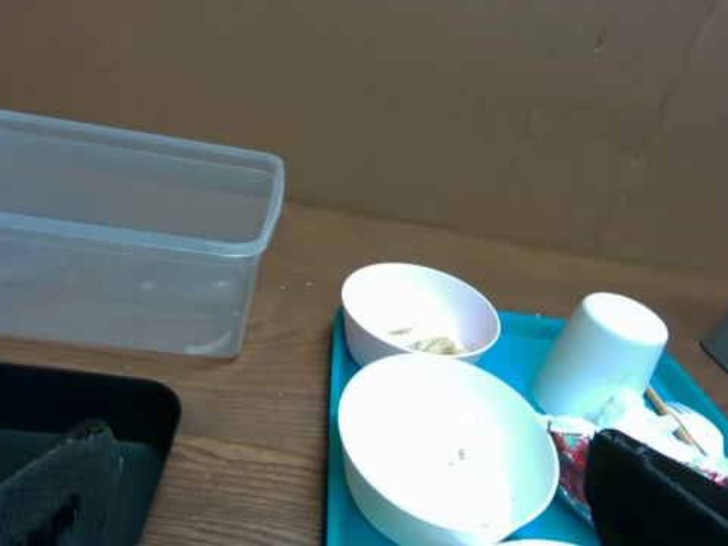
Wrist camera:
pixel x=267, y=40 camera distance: 51 cm
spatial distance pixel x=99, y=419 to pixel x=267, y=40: 41 cm
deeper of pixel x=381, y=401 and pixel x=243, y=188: pixel x=243, y=188
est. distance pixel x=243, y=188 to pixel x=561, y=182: 39 cm
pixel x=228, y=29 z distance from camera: 51 cm
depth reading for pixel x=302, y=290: 44 cm
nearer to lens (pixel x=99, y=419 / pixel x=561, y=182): pixel x=99, y=419
